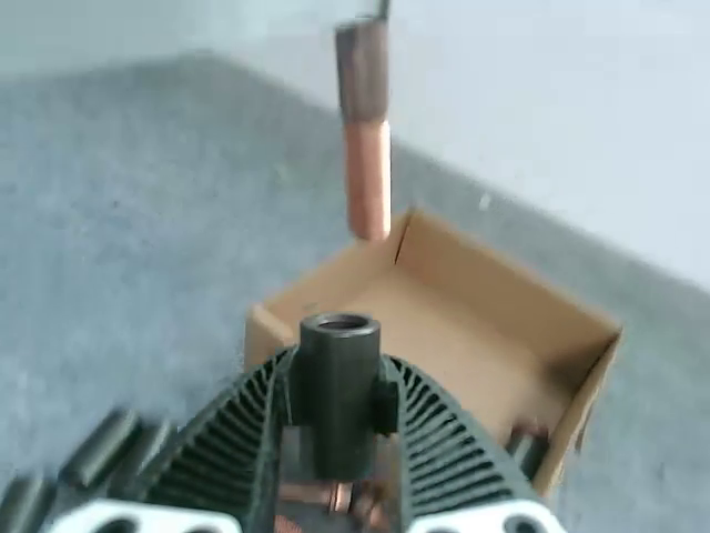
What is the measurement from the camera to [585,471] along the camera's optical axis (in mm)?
270

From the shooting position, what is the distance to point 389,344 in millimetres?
310

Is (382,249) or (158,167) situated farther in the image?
(158,167)

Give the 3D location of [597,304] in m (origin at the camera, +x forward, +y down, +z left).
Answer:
(0.380, 0.029, -0.174)

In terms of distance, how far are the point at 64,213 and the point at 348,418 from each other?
32.7cm

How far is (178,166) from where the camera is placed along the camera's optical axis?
42.6 centimetres

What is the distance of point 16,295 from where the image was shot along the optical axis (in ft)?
0.95

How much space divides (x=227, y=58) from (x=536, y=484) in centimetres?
59.3

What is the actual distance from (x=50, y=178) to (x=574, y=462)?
0.41 m

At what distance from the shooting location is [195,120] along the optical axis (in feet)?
1.62

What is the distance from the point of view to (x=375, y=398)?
114mm

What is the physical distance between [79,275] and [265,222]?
131mm

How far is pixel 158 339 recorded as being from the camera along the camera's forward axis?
0.936ft

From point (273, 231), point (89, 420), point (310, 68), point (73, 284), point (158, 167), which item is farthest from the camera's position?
point (310, 68)

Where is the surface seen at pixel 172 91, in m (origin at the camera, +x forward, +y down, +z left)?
(0.533, -0.186, 0.208)

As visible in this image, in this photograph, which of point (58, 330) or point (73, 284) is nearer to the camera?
point (58, 330)

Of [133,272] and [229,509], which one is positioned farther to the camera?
[133,272]

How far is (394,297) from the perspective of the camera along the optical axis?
342mm

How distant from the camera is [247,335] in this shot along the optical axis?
25.1 centimetres

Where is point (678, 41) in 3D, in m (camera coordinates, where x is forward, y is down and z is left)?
(0.349, -0.157, -0.217)

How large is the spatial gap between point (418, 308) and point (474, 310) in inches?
1.51

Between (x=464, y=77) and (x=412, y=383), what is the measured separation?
406mm

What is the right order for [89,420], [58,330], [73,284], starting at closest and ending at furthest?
[89,420], [58,330], [73,284]
